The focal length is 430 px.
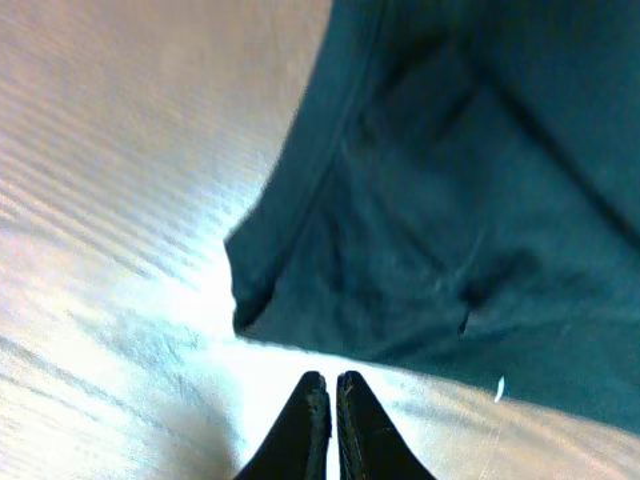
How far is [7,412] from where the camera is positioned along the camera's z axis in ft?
0.782

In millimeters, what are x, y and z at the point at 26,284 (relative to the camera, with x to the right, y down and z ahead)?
(-147, 22, 219)

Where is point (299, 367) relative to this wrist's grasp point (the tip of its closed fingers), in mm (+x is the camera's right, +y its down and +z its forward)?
(-12, 30, 122)

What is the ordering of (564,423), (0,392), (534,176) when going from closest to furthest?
(534,176) < (564,423) < (0,392)

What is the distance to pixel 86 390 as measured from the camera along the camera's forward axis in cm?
23.1

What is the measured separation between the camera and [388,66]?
0.180 meters

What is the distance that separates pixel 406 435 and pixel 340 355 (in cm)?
5.7

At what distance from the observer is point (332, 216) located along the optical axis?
0.197 meters

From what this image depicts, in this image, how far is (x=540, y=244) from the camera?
192 mm

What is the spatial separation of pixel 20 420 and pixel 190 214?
0.155 metres

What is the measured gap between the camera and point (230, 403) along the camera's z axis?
0.740 ft

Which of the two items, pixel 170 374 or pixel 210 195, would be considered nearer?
pixel 210 195

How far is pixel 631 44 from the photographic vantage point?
0.169 metres

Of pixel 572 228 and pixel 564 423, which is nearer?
pixel 572 228

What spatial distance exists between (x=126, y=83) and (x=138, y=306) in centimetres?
10.5

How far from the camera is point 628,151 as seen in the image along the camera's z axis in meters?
0.179

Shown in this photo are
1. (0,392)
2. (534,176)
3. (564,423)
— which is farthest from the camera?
(0,392)

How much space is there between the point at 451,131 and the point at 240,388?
0.161 meters

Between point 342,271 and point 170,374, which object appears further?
point 170,374

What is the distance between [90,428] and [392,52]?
24.5 centimetres

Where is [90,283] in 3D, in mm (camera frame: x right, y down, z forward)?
(-114, 21, 216)

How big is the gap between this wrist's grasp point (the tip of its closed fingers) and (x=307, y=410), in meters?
0.022

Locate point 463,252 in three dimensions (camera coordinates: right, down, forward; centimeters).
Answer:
(6.5, 0.6, 19.5)

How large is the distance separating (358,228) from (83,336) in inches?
5.95

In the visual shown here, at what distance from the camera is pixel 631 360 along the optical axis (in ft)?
0.659

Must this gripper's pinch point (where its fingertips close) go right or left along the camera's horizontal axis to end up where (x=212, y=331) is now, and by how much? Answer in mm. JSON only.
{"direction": "left", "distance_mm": 55}

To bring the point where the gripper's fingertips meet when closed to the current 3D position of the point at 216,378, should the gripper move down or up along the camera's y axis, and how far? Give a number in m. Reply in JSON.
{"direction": "down", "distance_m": 0.037}
